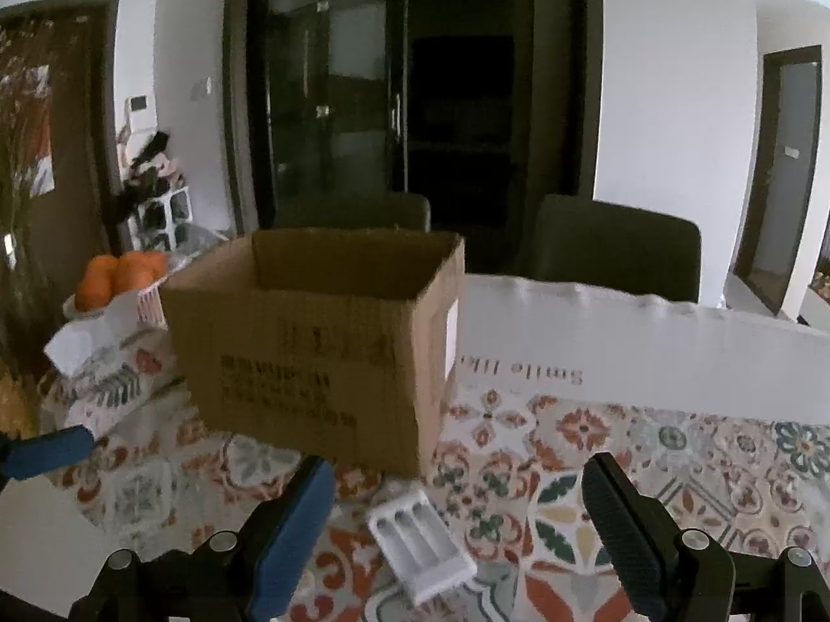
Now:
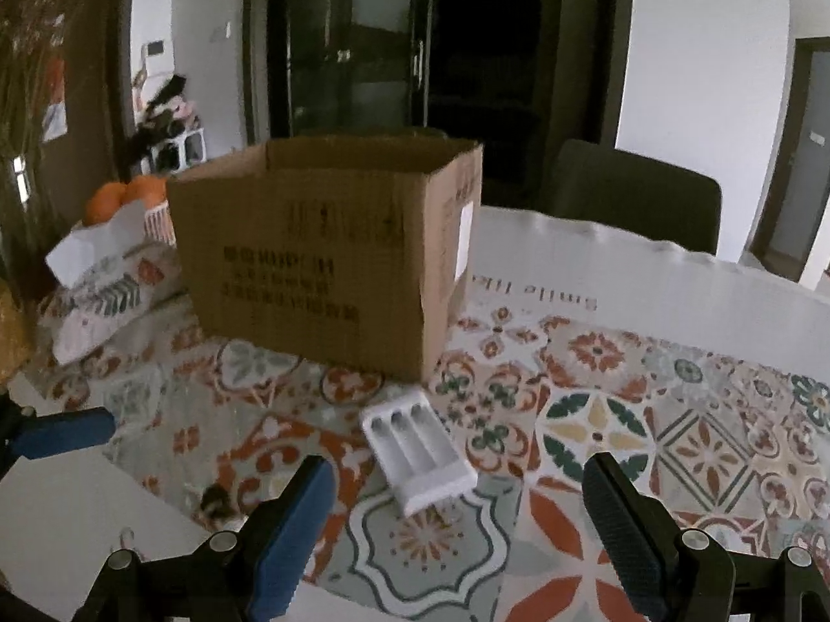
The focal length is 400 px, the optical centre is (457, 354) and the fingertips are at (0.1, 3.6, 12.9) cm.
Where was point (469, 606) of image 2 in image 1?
out of view
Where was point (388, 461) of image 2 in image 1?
[395, 556]
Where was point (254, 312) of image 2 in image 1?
[255, 412]
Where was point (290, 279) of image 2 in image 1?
[289, 390]
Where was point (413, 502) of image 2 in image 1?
[420, 595]
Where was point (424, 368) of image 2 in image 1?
[421, 464]
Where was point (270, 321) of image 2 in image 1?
[271, 421]
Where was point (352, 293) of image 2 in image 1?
[348, 404]
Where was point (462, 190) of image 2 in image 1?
[446, 298]
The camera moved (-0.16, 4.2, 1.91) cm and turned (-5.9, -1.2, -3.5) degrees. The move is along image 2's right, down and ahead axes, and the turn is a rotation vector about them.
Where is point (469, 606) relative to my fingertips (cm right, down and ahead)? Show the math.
In image 1: out of view, so can't triangulate
Estimated depth ≈ 16.9 cm
Right of the camera ≈ 0.6 cm
Down from the camera ≈ 12.5 cm
Offset = (right, down, depth) - fingertips = (0.6, 12.5, 16.9) - (0.1, 3.6, 12.9) = (0.5, 8.9, 4.0) cm
If I closed now, would that point be between the fingertips? no
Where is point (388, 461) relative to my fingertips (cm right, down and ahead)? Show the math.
In image 1: (395, 556)
Lens distortion: too large to triangulate
Estimated depth ≈ 22.7 cm
Right of the camera ≈ -4.0 cm
Down from the camera ≈ 6.3 cm
Offset = (right, down, depth) - fingertips = (-4.0, 6.3, 22.7) - (0.1, 3.6, 12.9) = (-4.1, 2.7, 9.8) cm
If I closed now, would that point be between the fingertips? no
